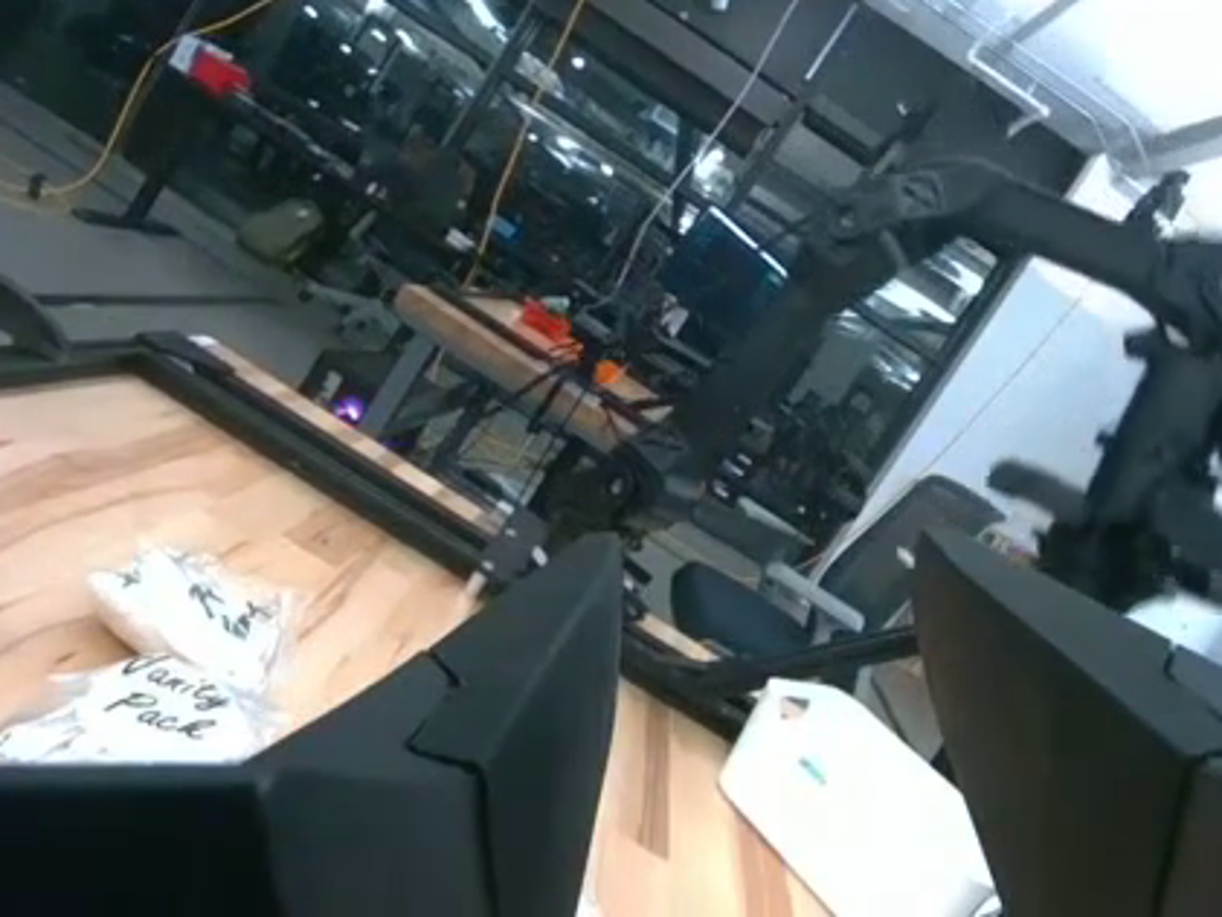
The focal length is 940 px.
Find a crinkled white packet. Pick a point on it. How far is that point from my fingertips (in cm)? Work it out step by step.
Where the fingertips would meet: at (782, 569), depth ~ 11.0 cm
Crinkled white packet: at (187, 613), depth ~ 42.4 cm
Forward = object depth - fingertip depth = 42.4 - 11.0 = 31.4 cm
Right of the fingertips ~ -24.0 cm
Down from the fingertips ~ 7.6 cm
Distance = sqrt(forward**2 + right**2 + down**2) = sqrt(31.4**2 + (-24.0)**2 + 7.6**2) = 40.2 cm
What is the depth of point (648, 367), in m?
2.308
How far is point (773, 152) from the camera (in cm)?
436.0
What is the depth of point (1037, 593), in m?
0.085
